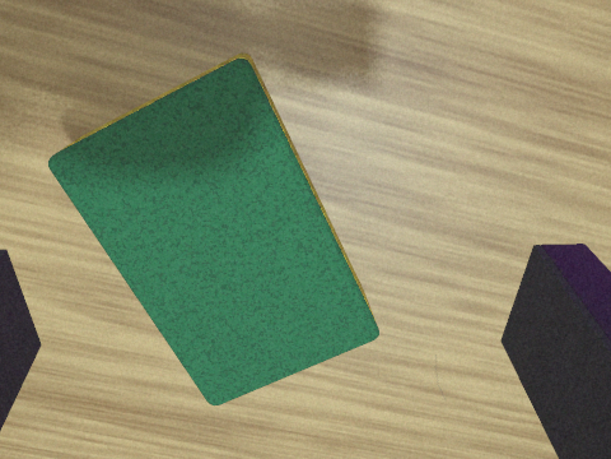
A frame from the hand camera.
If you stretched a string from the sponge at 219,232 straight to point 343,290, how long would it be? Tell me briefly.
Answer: I'd say 4.9 centimeters.
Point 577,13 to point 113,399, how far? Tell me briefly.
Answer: Around 24.7 centimeters, point to point.
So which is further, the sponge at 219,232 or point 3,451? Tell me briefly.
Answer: Point 3,451, I'd say.
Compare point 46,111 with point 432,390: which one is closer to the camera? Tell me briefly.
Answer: Point 46,111 is in front.
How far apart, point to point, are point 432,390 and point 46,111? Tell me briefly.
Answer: 20.6 centimeters
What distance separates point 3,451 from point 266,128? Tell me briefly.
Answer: Looks like 21.0 centimeters.
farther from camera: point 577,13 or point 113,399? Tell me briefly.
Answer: I'd go with point 113,399.
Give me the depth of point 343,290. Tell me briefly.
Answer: Close to 18.9 centimeters.
